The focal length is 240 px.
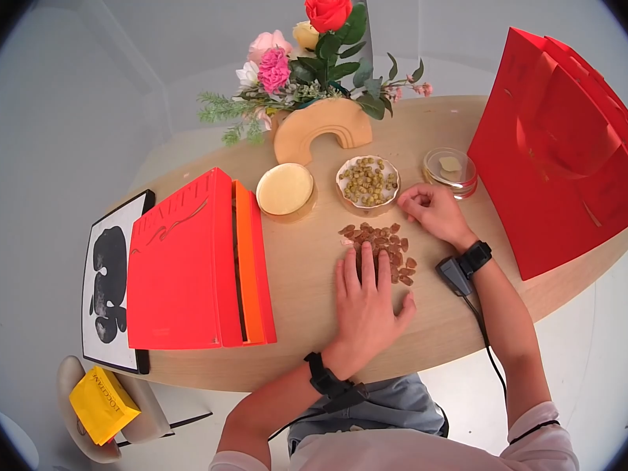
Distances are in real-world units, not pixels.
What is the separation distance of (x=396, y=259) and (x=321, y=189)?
203 millimetres

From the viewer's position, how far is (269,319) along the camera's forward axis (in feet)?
1.279

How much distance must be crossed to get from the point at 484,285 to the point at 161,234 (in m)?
0.556

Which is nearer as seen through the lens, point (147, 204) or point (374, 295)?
point (374, 295)

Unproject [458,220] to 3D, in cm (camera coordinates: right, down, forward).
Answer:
(23.2, -2.4, 33.6)

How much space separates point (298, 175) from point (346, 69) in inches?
8.65

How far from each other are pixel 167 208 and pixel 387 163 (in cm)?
42.5

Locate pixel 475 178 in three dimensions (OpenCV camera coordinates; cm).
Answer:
(31.9, -11.3, 39.2)

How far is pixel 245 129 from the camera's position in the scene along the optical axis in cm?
36.9

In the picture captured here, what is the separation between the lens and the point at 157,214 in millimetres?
405

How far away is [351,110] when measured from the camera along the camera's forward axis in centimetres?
39.8

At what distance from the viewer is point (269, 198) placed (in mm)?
457

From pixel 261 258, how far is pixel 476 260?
36.6cm

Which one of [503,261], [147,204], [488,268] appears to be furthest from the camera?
[147,204]

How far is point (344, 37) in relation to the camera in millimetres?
234

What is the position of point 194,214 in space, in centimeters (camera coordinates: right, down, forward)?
(-19.6, -3.5, 35.9)

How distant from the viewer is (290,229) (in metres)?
0.459

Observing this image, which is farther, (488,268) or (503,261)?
(503,261)

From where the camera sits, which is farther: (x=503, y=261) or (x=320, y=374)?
(x=503, y=261)

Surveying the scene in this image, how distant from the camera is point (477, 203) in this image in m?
0.410

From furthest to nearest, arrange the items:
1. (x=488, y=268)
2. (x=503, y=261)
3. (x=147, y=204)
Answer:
1. (x=147, y=204)
2. (x=503, y=261)
3. (x=488, y=268)

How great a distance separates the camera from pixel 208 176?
37.2 cm

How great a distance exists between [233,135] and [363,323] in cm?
36.6
